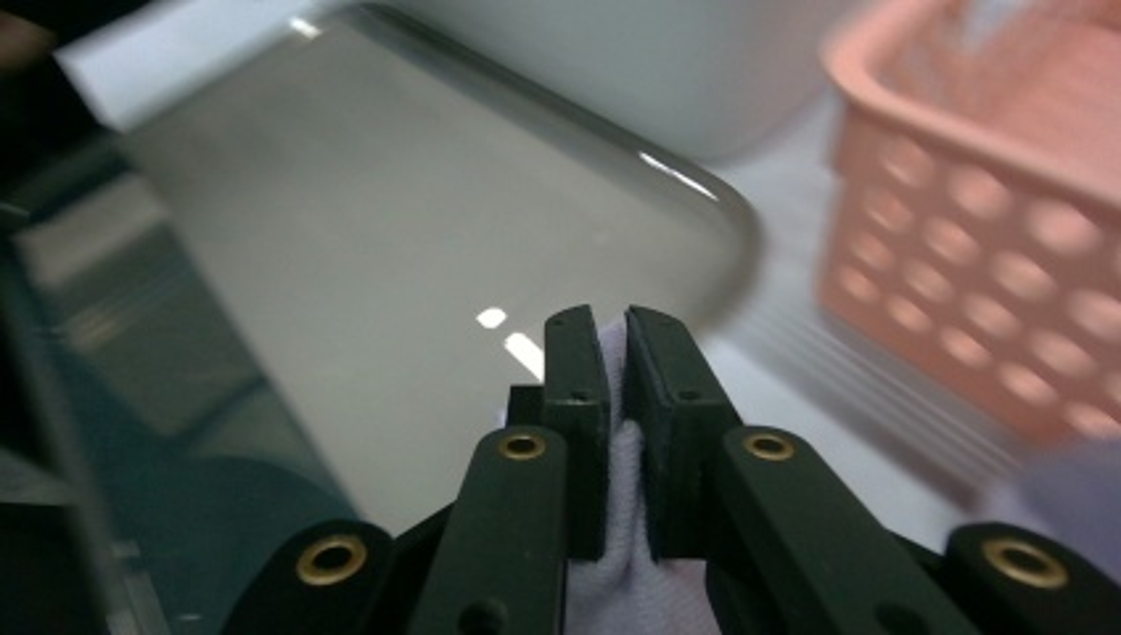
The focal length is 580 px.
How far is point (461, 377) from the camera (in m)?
0.191
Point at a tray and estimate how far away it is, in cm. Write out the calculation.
Position in the image: (397, 210)
Edges: (246, 343), (590, 115)
Apparent size = √((590 - 246)² + (343 - 115)²) = 413 px
Physical size ≈ 16.7 cm
Distance from the camera = focal length · physical size / apparent size = 580 · 16.7 / 413 = 23.5 cm
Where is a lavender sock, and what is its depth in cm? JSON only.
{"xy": [617, 527], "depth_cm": 8.4}
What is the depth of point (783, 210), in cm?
20.8
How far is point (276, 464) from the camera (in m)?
0.183
